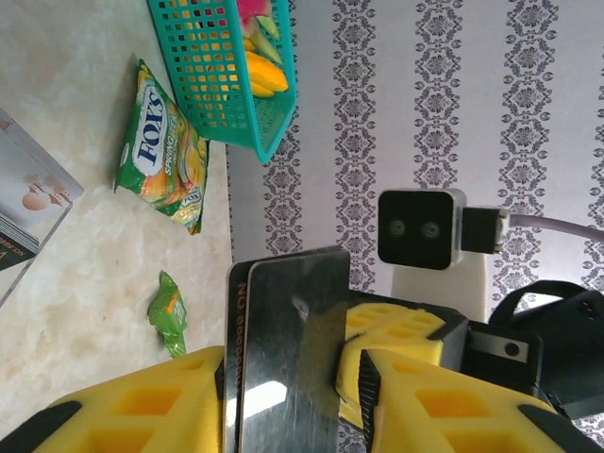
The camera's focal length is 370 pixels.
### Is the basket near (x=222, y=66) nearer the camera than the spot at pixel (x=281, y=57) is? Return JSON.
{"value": true}

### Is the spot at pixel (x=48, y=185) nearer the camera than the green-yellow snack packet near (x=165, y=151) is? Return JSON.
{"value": true}

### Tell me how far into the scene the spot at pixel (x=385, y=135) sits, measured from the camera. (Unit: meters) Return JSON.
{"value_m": 0.636}

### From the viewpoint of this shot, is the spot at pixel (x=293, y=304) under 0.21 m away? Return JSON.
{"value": true}

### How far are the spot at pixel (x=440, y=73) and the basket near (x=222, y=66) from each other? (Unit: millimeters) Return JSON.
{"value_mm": 386}

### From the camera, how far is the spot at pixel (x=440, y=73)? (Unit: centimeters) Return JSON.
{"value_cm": 60.3}

